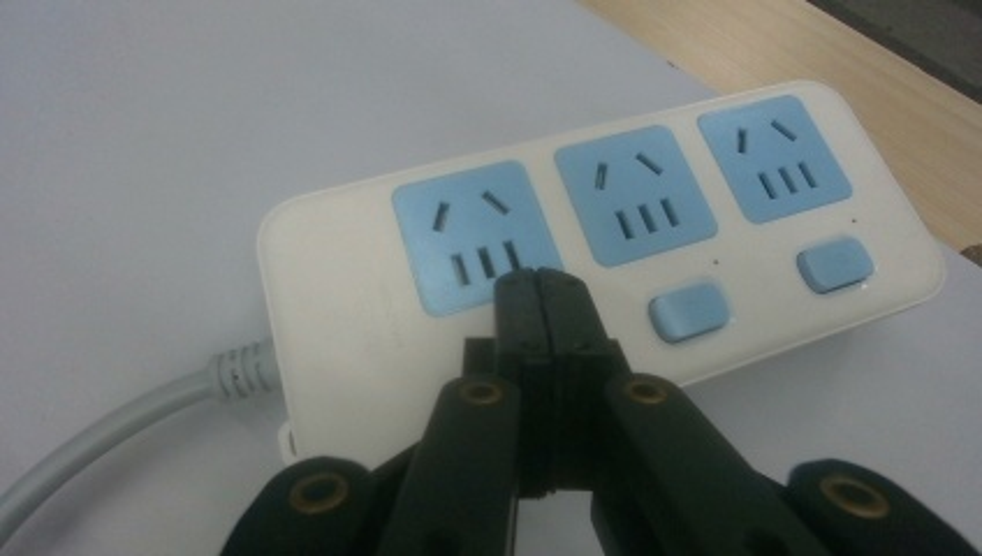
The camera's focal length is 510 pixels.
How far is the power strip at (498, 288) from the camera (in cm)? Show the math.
Real size ≈ 16.4 cm
Endpoints: (279, 346), (897, 184)
Size in pixels = sqrt((897 - 279)^2 + (346 - 184)^2) = 639 px
Distance = focal length * real size / size in pixels = 510 * 16.4 / 639 = 13.1 cm
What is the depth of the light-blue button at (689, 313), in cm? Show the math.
Real size ≈ 1.1 cm
Endpoints: (681, 288), (696, 334)
Size in pixels = sqrt((696 - 681)^2 + (334 - 288)^2) = 48 px
Distance = focal length * real size / size in pixels = 510 * 1.1 / 48 = 11.7 cm
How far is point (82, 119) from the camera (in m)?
0.157
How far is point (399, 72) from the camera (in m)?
0.173
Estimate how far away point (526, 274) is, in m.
0.113
